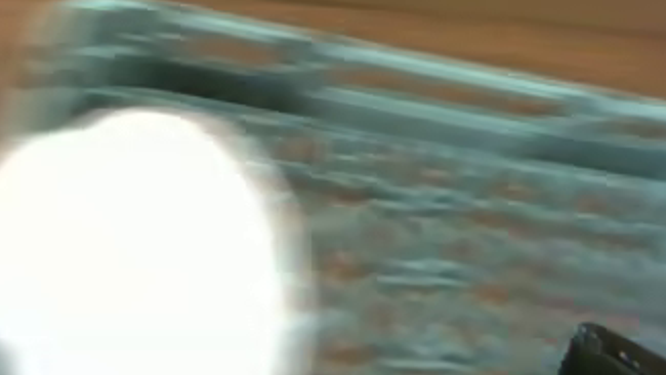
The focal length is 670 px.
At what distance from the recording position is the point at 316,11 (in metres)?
0.52

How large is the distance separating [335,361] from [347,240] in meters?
0.07

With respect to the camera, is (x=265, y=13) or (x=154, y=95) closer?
(x=154, y=95)

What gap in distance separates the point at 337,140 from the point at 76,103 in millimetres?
170

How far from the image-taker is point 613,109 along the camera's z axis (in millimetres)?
447

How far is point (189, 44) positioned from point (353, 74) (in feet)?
0.33

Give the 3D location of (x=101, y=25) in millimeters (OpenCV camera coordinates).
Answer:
(-139, -97, 379)

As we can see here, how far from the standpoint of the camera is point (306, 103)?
16.85 inches

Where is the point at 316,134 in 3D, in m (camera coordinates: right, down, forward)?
(-0.012, -0.036, 0.447)

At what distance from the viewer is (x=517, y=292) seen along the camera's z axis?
0.45 m

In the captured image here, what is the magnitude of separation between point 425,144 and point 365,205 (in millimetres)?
58

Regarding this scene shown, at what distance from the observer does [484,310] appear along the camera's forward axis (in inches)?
17.40

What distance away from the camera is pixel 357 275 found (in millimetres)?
431

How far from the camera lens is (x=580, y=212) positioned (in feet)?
1.56

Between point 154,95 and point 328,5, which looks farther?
point 328,5

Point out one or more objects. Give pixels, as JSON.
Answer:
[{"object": "white plate", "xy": [136, 283]}]

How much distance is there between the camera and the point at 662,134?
18.34 inches

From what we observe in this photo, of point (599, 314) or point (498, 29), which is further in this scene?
point (498, 29)
